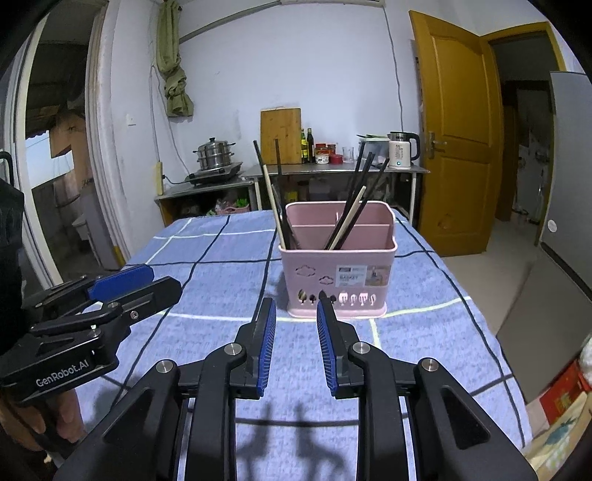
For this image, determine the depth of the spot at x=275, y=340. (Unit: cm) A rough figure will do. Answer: 28 cm.
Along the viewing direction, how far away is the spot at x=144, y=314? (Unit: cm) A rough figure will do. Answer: 10 cm.
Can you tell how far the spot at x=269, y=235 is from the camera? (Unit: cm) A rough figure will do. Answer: 56 cm.
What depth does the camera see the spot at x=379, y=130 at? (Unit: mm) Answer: 1508 mm.
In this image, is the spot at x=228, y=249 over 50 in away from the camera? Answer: No.
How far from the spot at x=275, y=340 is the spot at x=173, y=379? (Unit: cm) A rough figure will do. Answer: 23 cm.
